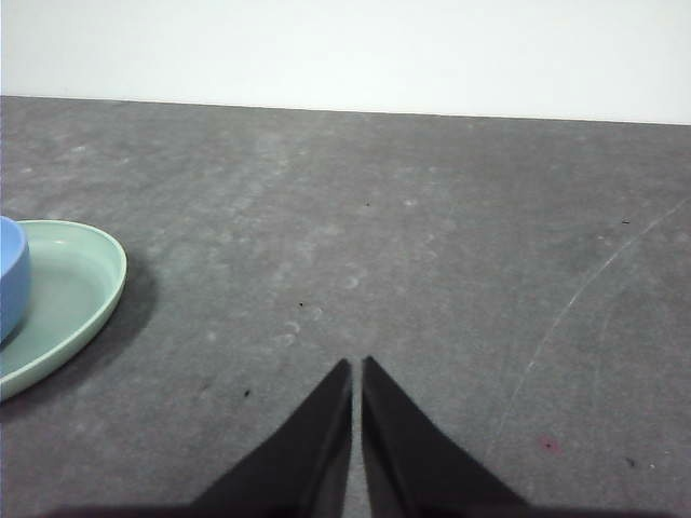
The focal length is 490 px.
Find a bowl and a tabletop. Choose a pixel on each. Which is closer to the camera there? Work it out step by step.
Bowl: pixel (12, 276), depth: about 26.7 cm
Tabletop: pixel (431, 236), depth: about 40.9 cm
Comparison: 26.7 < 40.9
Closer to the camera: bowl
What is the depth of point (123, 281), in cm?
31.1
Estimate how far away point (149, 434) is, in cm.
24.7
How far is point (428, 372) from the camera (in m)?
0.28
